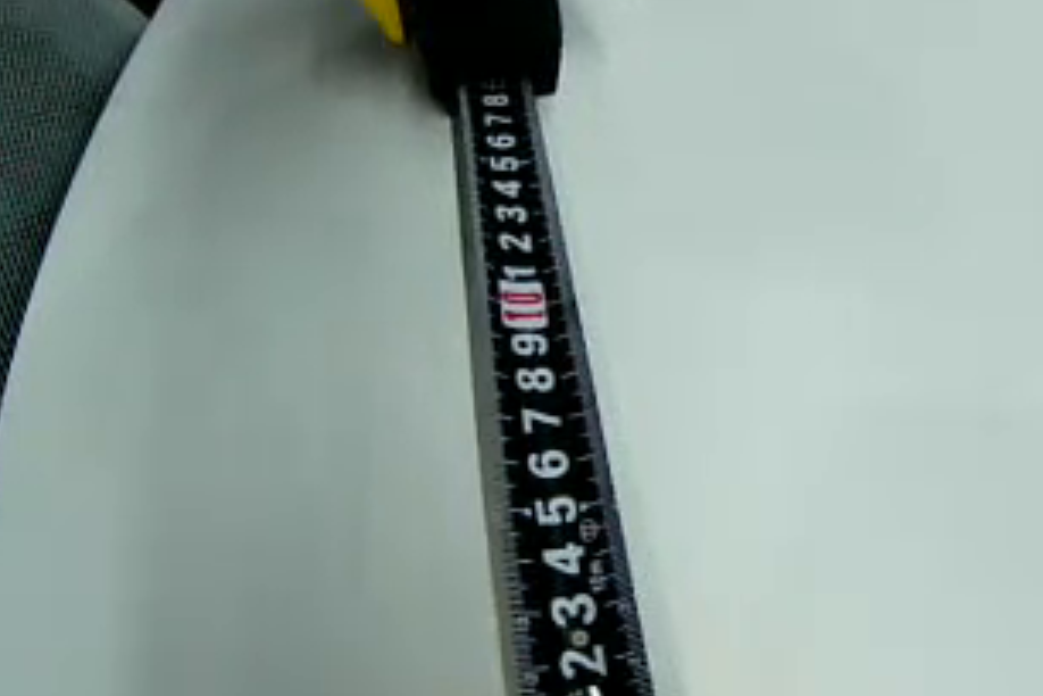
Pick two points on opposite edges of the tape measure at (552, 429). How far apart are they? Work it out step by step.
True size ≈ 2.3 cm
Opposite edges: (486, 443), (597, 421)
Size in the image = √((597 - 486)² + (443 - 421)²) = 113 px
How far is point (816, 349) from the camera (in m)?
0.165
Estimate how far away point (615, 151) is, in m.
0.199
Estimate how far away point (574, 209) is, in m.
0.189
